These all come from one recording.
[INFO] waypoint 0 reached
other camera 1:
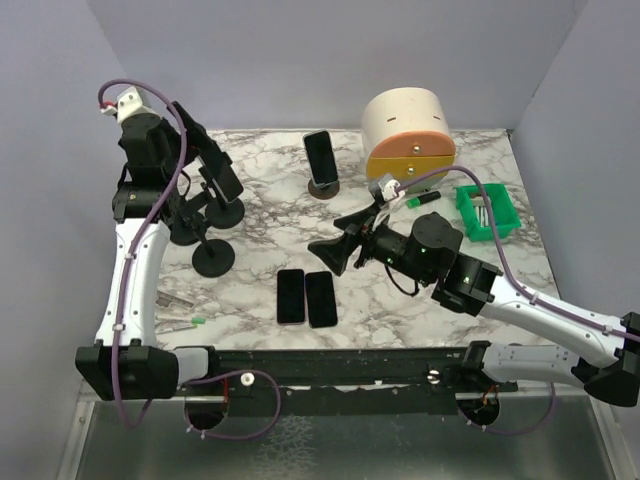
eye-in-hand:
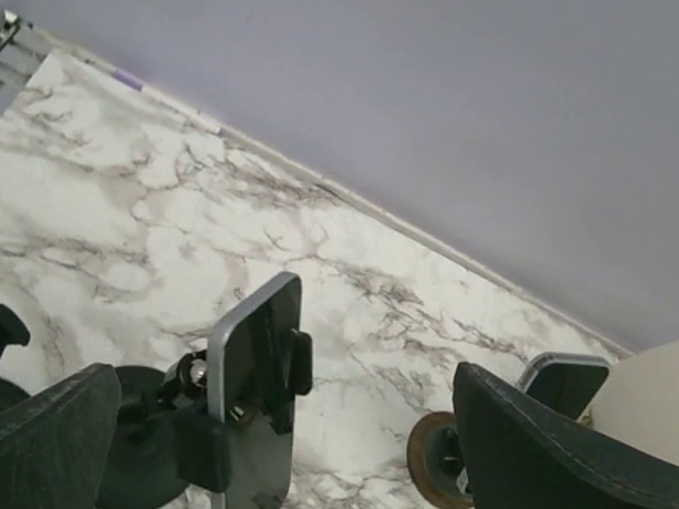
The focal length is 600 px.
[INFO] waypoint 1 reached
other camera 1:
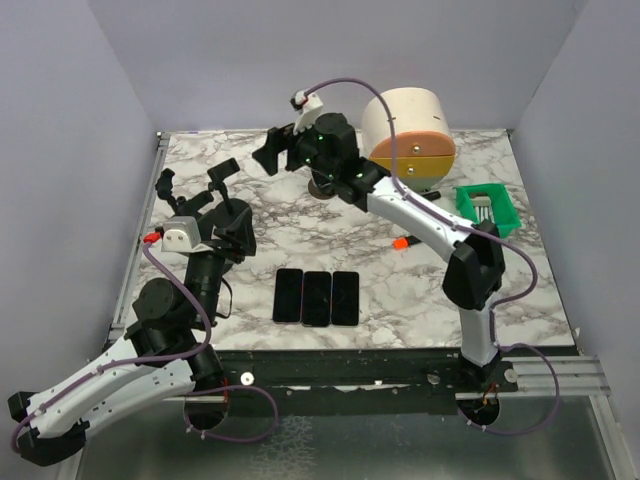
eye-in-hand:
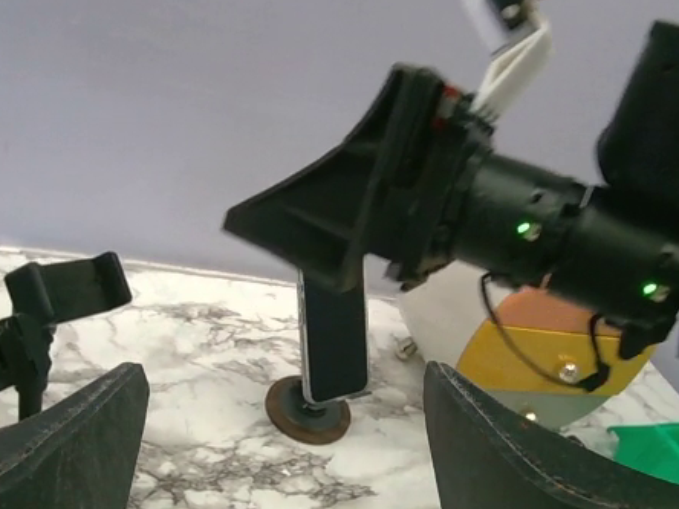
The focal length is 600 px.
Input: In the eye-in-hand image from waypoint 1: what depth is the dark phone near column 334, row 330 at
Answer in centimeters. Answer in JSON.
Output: {"estimate_cm": 57.4}
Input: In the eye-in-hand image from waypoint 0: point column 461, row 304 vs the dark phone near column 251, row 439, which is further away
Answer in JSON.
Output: {"estimate": "point column 461, row 304"}
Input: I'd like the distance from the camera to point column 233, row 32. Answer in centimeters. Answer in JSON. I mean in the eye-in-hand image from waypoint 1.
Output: {"estimate_cm": 64.0}
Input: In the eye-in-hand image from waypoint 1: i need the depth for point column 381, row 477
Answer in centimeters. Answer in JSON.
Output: {"estimate_cm": 58.8}
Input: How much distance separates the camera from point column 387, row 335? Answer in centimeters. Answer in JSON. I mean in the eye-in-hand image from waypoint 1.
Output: {"estimate_cm": 79.5}
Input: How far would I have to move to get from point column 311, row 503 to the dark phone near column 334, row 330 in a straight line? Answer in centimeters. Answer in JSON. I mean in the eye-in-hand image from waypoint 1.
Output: {"estimate_cm": 16.2}
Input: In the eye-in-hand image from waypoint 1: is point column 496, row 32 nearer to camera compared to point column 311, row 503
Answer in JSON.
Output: {"estimate": true}
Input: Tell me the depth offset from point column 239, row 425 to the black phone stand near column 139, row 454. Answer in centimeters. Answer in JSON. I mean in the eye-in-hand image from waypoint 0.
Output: {"estimate_cm": 17.7}
